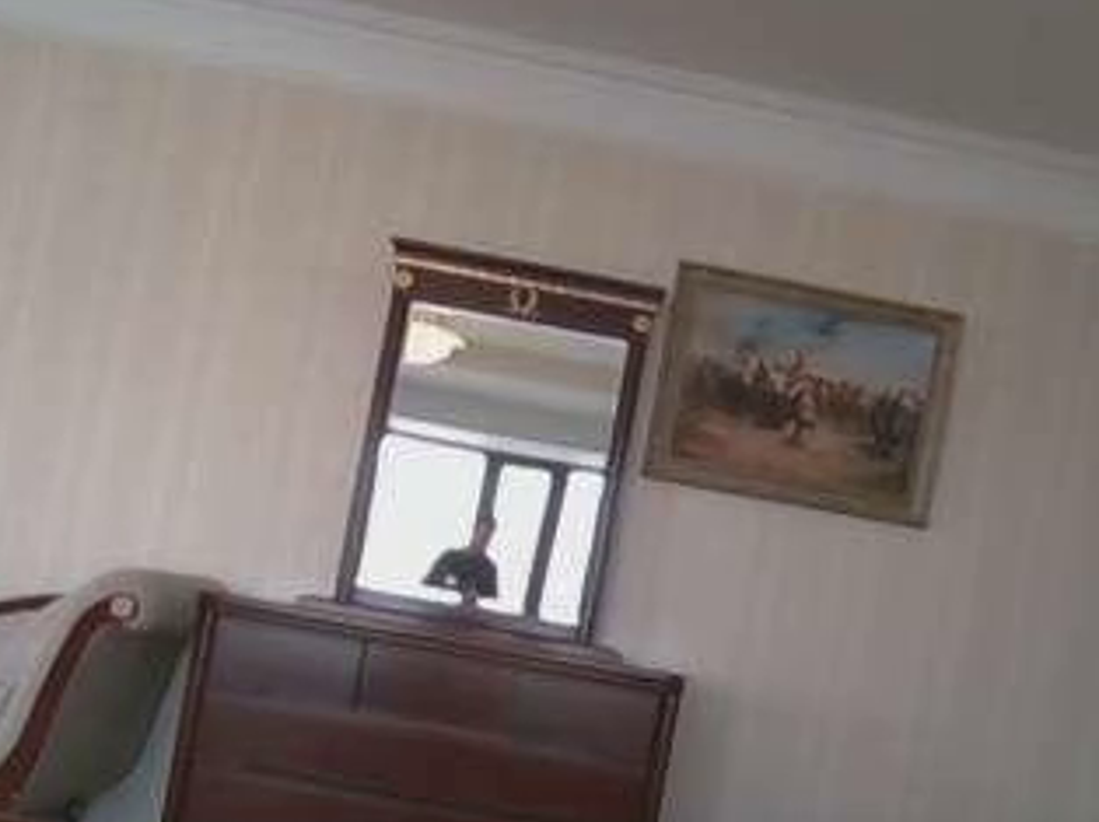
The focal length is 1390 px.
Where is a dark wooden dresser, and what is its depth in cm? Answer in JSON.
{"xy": [488, 750], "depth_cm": 314.5}
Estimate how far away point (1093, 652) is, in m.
3.714
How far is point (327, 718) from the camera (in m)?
3.126
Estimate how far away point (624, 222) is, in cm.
363.8
